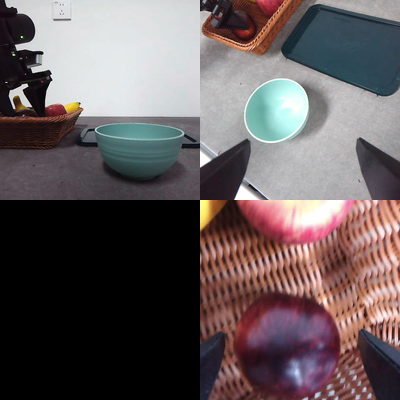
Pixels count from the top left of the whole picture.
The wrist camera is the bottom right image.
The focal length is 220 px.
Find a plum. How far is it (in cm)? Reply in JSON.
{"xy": [288, 345], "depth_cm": 10.5}
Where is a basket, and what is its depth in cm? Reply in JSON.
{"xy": [386, 278], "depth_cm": 14.9}
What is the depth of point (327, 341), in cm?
11.4
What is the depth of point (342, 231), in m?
0.17
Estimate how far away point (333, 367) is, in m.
0.12
